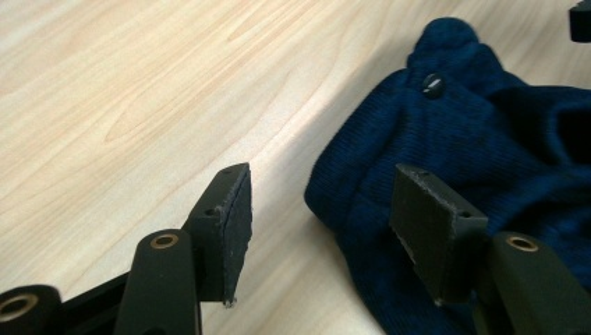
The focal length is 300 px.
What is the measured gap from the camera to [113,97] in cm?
18.3

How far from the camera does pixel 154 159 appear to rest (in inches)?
6.72

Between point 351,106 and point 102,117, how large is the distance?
15.2 centimetres

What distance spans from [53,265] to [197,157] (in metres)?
0.087

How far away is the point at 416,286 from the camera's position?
14.0cm

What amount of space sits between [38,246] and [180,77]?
11.9 cm

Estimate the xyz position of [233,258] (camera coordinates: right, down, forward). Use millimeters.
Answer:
(-17, 25, 82)

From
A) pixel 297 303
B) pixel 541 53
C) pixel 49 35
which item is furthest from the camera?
pixel 541 53

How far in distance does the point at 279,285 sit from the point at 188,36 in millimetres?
169

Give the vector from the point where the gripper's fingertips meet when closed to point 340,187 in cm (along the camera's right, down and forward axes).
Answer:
(1.0, 0.1, 1.8)

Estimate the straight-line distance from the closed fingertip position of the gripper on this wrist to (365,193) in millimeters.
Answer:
27

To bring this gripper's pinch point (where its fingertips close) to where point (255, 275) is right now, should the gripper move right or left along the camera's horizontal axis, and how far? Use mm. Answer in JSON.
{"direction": "left", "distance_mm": 30}

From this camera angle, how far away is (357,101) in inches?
7.76

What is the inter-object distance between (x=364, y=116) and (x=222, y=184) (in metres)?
0.074

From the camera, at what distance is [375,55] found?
0.213m

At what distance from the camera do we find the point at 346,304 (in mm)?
153

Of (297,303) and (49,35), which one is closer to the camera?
(297,303)

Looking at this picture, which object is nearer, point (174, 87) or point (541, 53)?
point (174, 87)

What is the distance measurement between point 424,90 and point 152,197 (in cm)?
15.2

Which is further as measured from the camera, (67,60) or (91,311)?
(67,60)

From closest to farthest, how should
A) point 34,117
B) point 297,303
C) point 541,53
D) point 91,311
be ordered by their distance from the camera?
point 91,311, point 297,303, point 34,117, point 541,53

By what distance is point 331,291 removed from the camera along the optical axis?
6.07 inches

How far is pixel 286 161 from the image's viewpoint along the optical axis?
0.582 feet

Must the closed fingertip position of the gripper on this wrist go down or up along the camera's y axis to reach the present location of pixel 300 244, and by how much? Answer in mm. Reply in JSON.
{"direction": "down", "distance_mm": 33}

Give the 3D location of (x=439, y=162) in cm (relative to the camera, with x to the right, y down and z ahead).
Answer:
(6.8, -0.2, 14.2)

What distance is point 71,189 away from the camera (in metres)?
0.161

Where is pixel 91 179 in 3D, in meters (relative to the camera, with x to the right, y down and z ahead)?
(-0.111, 0.006, 0.164)
